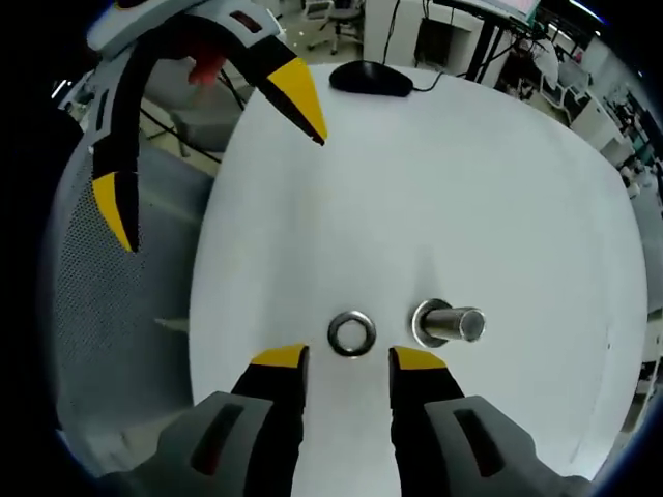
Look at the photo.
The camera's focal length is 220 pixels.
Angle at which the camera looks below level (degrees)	72°
